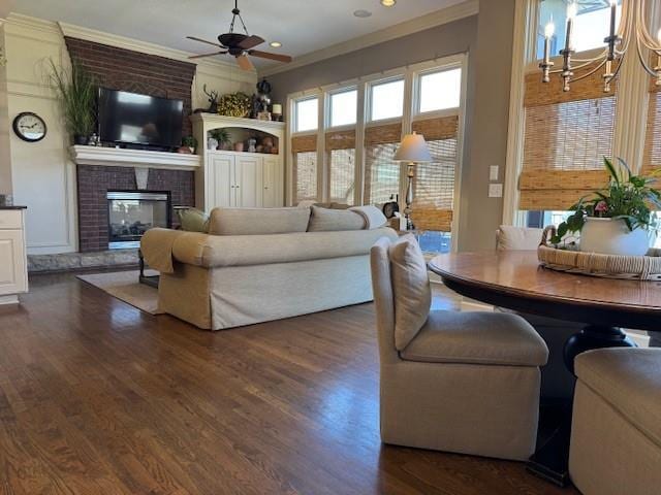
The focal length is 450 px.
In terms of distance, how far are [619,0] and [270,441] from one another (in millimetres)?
3987

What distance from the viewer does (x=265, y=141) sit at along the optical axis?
782 centimetres

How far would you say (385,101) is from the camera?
6.16 metres

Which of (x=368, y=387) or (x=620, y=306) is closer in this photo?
(x=620, y=306)

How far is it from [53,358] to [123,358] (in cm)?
42

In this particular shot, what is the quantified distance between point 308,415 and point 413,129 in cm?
445

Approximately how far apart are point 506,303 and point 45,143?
6.45m

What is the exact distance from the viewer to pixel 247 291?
11.4ft

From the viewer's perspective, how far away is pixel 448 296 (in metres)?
4.71

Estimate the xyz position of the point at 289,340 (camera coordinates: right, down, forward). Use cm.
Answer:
(-29, 66, 318)

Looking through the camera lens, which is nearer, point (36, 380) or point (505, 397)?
point (505, 397)

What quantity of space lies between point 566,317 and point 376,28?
5.56 metres

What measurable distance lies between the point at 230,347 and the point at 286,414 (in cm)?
104

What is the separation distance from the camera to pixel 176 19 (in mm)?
5707

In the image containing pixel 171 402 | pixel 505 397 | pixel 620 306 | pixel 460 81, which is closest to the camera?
pixel 620 306

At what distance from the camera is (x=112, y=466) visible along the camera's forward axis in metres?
1.67

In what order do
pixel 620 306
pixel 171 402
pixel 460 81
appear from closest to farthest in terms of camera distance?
pixel 620 306 < pixel 171 402 < pixel 460 81

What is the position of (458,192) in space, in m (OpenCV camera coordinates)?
(1.50, -0.65, 5.29)

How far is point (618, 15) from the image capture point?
10.5 ft

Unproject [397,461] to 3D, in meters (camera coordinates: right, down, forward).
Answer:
(0.26, 0.83, 1.73)

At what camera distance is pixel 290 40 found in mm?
6480

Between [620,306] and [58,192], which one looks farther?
[58,192]

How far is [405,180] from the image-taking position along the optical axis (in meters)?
5.86
